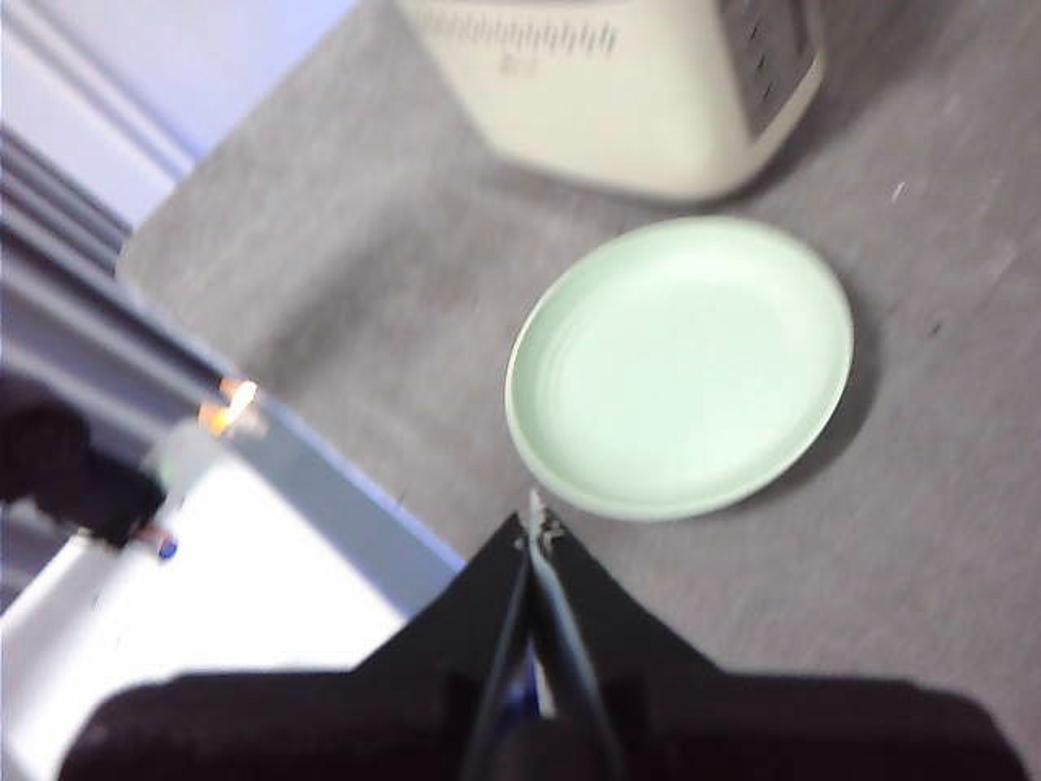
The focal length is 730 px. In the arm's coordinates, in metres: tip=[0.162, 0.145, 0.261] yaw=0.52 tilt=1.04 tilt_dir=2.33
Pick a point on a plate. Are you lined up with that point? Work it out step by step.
Plate: pixel (683, 366)
Spot straight below the gripper: (737, 758)
Offset right in the image ≈ 0.002 m
Offset up in the image ≈ 0.206 m
Image right, in the arm's axes = (cos(yaw), sin(yaw)) = (cos(0.52), sin(0.52)) = (0.868, 0.497)
Image up, in the arm's axes = (-sin(yaw), cos(yaw)) = (-0.497, 0.868)
Move = offset right * image right + offset up * image up = 0.002 * (0.868, 0.497) + 0.206 * (-0.497, 0.868) = (-0.101, 0.180) m
New position = tip + move = (0.162, 0.145) + (-0.101, 0.180) = (0.061, 0.325) m
Distance to move = sqrt((-0.101)^2 + 0.180^2) = 0.206 m
Lined up (within 0.02 m)? 0.206 >= 0.02, so no
